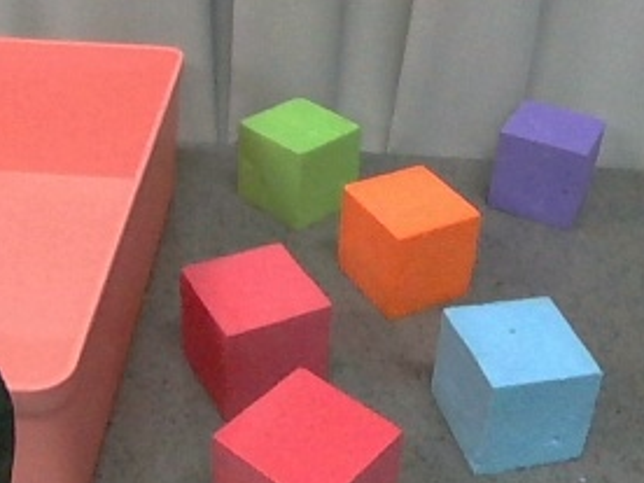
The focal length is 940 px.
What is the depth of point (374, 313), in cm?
56.7
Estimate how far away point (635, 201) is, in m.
0.696
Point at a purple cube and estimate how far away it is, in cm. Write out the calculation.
Pixel: (547, 145)
Edges: (530, 217), (558, 108)
Span in the image = √((558 − 530)² + (217 − 108)²) = 113 px
Physical span ≈ 7.9 cm
Depth = focal length × physical span ÷ span in the image = 940 × 7.9 ÷ 113 = 65.7 cm
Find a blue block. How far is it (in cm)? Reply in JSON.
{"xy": [514, 383], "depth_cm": 43.2}
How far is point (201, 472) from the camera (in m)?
0.455
